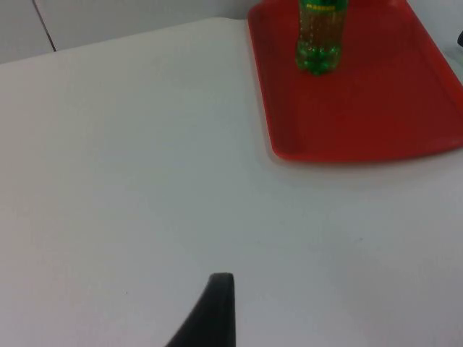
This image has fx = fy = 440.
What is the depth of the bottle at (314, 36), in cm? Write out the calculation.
Real size ≈ 5.6 cm
Endpoints: (299, 35), (341, 38)
Size in pixels = √((341 − 299)² + (38 − 35)²) = 42 px
Depth = focal length × real size / size in pixels = 440 × 5.6 / 42 = 58.7 cm
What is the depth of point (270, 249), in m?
0.454
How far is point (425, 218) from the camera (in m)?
0.466
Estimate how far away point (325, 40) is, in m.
0.588
